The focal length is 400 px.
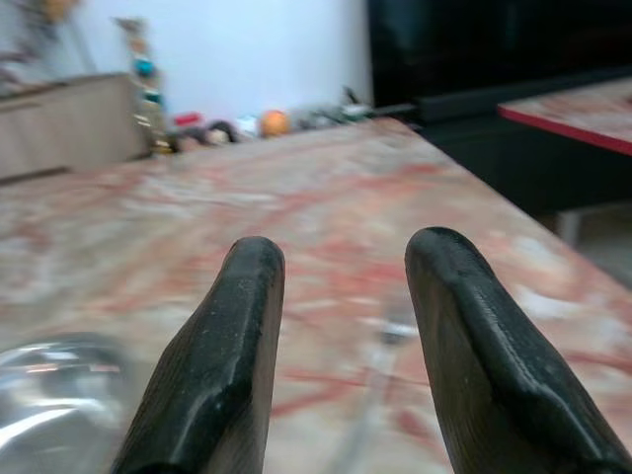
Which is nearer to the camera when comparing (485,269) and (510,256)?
(485,269)

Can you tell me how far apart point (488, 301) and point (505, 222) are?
1.244ft

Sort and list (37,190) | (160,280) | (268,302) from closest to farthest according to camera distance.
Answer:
(268,302), (160,280), (37,190)

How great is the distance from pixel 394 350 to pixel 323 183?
35.6 centimetres

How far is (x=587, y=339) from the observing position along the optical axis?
10.27 inches

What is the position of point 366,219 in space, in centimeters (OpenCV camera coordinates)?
(5.5, -1.9, 46.4)

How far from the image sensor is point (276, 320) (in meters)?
0.084

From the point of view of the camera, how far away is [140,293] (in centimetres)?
39.4

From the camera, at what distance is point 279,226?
1.580ft

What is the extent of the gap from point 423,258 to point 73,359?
0.246m

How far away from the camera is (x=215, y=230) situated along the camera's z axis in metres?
0.497

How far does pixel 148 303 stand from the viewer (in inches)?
14.78

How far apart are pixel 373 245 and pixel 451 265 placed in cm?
32.7

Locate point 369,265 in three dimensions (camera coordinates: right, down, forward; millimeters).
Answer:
(48, 27, 378)

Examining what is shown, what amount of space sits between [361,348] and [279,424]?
0.254ft

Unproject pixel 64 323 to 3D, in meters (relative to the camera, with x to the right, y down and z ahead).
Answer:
(-0.234, 0.080, 0.367)

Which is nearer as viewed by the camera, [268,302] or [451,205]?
[268,302]

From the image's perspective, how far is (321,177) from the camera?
2.030ft

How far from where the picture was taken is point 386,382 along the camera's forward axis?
0.254 m

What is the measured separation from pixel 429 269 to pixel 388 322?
22.3 centimetres

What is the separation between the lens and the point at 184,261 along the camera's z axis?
1.439 feet

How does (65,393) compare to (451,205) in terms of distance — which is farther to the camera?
(451,205)

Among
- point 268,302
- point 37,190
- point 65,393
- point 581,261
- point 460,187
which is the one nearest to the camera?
point 268,302
